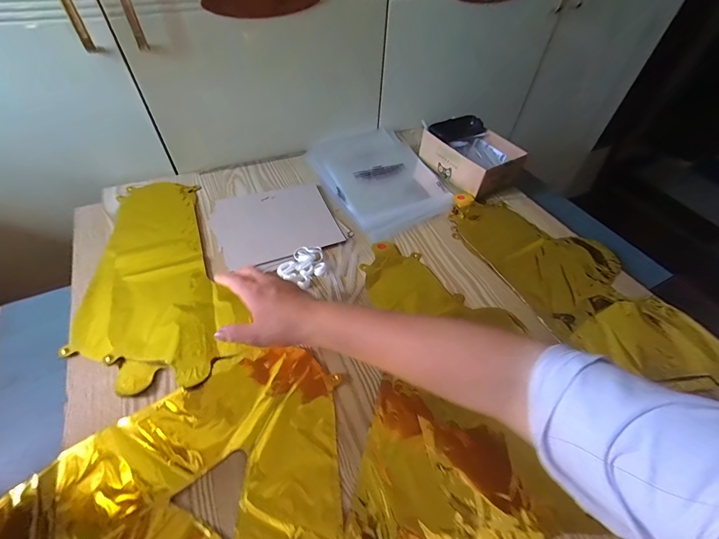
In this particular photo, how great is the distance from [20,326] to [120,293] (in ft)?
0.414

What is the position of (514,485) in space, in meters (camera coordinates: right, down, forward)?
(0.165, 0.230, 0.351)

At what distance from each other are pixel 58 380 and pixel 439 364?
0.456 meters

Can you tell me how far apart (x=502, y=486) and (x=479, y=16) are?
41.14 inches

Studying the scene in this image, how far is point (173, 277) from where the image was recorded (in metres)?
0.496

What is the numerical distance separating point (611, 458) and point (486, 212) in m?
0.493

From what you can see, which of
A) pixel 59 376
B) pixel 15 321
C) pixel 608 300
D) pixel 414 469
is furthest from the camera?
pixel 608 300

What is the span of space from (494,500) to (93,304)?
56.2 centimetres

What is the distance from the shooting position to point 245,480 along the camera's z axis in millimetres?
339

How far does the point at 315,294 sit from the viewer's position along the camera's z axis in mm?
499

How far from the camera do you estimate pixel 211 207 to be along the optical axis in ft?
2.025

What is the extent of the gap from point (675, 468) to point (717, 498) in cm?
1.8

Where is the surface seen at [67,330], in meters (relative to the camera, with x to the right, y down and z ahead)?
(-0.391, 0.082, 0.441)

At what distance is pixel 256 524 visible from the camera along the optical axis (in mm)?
317

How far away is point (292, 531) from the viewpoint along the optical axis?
0.316 meters

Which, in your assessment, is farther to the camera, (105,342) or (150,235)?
(150,235)

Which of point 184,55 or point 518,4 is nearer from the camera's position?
point 184,55

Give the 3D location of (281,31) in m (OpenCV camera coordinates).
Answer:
(-0.144, -0.441, 0.608)

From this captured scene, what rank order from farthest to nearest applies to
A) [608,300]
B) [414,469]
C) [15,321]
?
[608,300]
[15,321]
[414,469]

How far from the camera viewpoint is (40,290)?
75.1 centimetres

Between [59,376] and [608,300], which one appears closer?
[59,376]

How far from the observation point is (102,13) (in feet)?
1.538

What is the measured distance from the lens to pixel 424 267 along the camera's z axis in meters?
0.539
